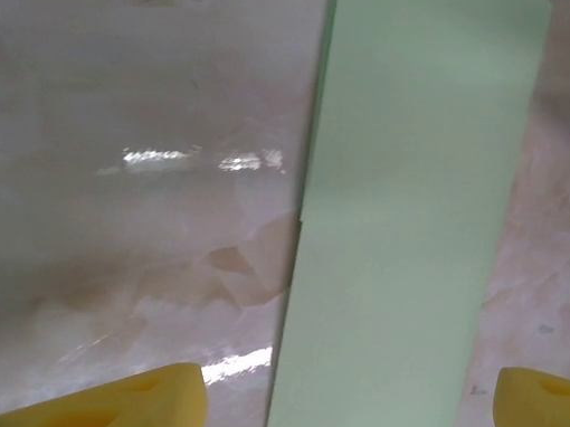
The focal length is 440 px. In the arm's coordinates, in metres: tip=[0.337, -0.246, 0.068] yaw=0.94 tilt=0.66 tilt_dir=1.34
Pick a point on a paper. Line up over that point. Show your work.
Paper: at (439, 32)
Going straight down, the gripper lands at: (251, 306)
Error right in the image ≈ 0.072 m
Error up in the image ≈ 0.087 m
Image right, in the arm's axes = (cos(yaw), sin(yaw)) = (cos(0.94), sin(0.94)) = (0.590, 0.808)
Image up, in the arm's axes = (-sin(yaw), cos(yaw)) = (-0.808, 0.590)
Move = error right × image right + error up × image up = 0.072 × (0.590, 0.808) + 0.087 × (-0.808, 0.590) = (-0.028, 0.110) m
New position = tip + move = (0.337, -0.246) + (-0.028, 0.110) = (0.309, -0.136) m
Length of the move = √((-0.028)² + 0.110²) = 0.114 m
Lined up to begin with (within 0.02 m)? 0.114 ≥ 0.02, so no
